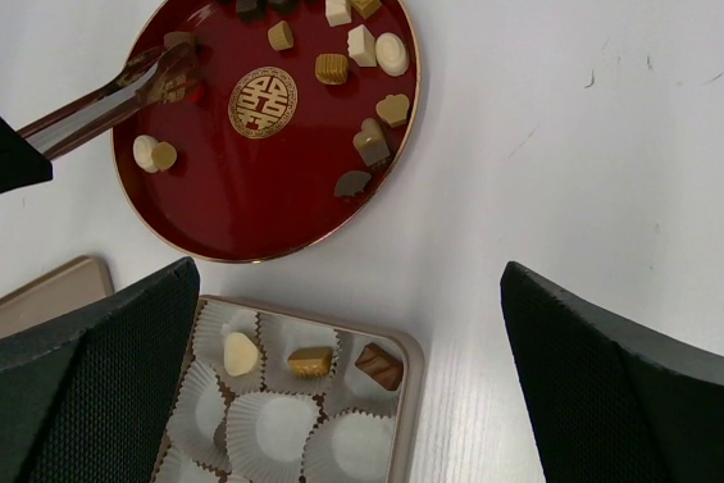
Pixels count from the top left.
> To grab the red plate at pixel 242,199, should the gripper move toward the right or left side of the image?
Left
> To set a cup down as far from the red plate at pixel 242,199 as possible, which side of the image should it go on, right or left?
Right
